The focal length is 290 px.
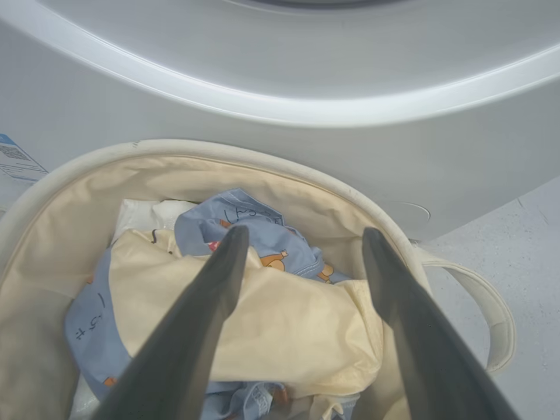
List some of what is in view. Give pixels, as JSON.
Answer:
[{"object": "cream-yellow garment", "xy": [291, 332]}]

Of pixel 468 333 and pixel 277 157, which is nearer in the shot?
pixel 277 157

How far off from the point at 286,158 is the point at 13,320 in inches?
9.13

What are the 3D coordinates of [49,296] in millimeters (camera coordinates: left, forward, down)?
(182, 242, 68)

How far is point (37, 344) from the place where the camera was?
0.228 m

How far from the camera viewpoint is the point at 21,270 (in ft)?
0.737

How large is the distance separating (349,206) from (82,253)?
0.779 feet

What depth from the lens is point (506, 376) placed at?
0.398m

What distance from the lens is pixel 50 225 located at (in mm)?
241

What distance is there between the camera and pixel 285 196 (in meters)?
0.258

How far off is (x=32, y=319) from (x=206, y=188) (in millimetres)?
161

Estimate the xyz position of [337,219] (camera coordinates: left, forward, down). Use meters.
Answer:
(-0.052, 0.257, 0.009)

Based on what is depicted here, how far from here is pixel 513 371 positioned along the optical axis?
40.0cm

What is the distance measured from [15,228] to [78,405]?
5.90 inches

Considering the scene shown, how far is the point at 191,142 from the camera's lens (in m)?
0.238

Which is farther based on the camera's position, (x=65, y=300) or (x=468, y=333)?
(x=468, y=333)

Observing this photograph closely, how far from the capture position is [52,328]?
0.241 m
